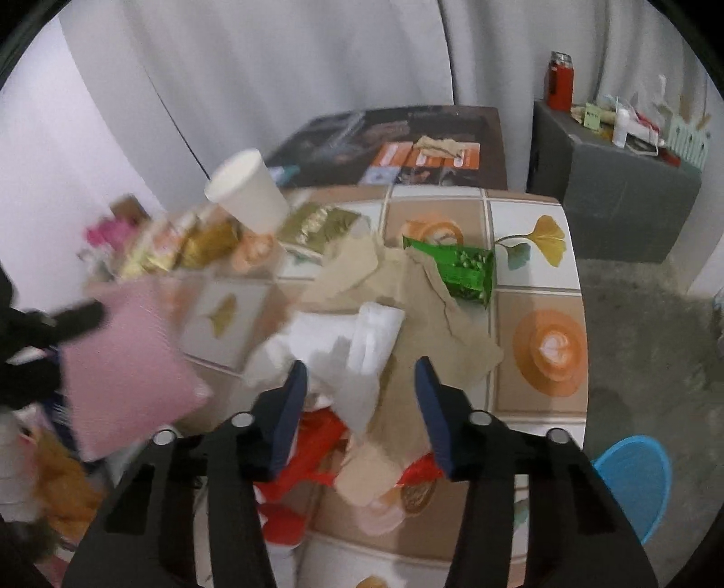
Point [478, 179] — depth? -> 35.6 centimetres
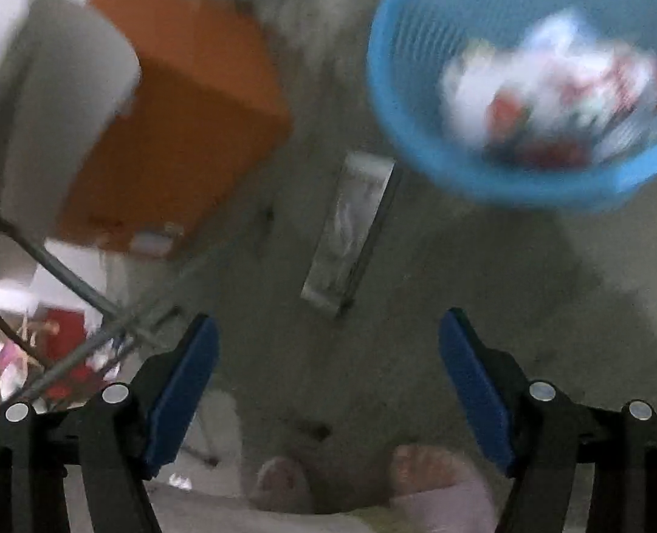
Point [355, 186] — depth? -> 52.7 centimetres
